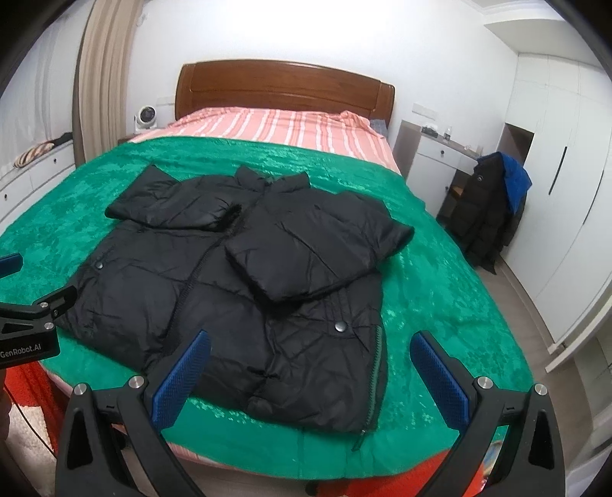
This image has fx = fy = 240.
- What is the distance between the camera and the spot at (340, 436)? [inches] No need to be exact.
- ~8 in
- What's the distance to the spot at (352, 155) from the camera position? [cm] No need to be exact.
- ~126 cm
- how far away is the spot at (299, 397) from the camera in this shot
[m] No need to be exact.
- ~0.21 m
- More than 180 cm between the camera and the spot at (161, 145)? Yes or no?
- No
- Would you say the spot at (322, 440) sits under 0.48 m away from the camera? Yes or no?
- Yes
